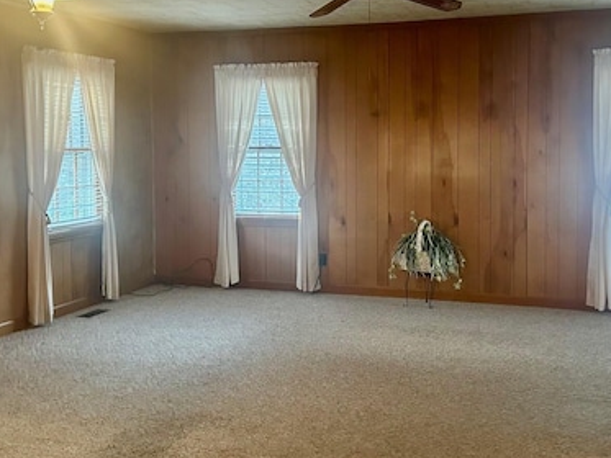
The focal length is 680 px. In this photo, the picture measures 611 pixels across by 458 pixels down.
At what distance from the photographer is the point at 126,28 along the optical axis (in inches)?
263

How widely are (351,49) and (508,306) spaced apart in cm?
281

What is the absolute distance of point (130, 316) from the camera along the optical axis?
5.99 m

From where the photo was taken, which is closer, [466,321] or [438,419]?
[438,419]

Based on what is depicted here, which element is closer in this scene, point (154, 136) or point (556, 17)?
point (556, 17)

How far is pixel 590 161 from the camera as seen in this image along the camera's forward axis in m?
5.69

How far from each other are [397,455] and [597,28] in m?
4.16

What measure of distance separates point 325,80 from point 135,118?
1956mm

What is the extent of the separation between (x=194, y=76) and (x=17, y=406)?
3.97 meters

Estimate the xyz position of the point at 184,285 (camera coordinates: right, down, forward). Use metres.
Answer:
(-1.24, 0.57, 7.21)

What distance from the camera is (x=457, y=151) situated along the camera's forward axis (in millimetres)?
6128

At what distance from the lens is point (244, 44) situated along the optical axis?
6784 mm

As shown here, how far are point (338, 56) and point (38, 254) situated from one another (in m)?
3.16

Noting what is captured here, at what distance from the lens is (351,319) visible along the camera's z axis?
5760 mm

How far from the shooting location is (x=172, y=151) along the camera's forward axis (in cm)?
717

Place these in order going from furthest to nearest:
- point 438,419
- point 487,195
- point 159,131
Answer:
point 159,131, point 487,195, point 438,419

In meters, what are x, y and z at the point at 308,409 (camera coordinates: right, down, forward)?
(0.02, 0.99, 3.83)

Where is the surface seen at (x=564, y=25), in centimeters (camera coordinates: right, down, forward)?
(224, -177, 563)

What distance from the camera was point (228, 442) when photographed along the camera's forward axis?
3443mm

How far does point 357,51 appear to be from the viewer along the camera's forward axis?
251 inches

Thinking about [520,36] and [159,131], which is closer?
[520,36]

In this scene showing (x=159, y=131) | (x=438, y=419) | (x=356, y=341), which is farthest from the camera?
(x=159, y=131)

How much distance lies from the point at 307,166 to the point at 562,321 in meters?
2.73
